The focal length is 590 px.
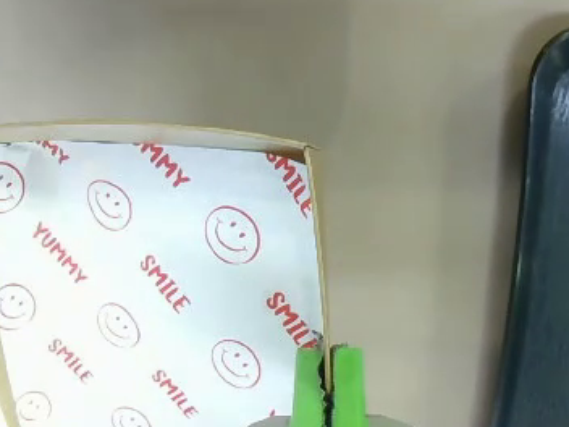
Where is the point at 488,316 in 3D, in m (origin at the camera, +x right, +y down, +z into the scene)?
(0.115, 0.058, 0.315)

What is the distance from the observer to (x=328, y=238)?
1.040 feet

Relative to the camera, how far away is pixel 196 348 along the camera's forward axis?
0.538 feet

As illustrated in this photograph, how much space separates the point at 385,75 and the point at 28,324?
0.20 metres

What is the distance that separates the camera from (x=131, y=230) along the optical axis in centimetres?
15.8

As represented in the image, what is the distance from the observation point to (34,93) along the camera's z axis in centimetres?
32.3

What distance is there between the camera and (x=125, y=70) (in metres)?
0.31

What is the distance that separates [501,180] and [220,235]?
0.19m

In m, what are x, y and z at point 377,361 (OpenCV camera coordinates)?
(0.055, 0.089, 0.342)

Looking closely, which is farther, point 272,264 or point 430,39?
point 430,39

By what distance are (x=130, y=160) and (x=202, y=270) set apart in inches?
1.38

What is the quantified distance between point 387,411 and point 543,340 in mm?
109

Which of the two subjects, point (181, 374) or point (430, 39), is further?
point (430, 39)

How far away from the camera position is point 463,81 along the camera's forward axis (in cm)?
27.2

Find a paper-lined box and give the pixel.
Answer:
(147, 293)

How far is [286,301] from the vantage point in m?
0.15

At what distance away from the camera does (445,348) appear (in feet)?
1.08

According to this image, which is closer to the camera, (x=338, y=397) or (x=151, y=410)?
(x=338, y=397)
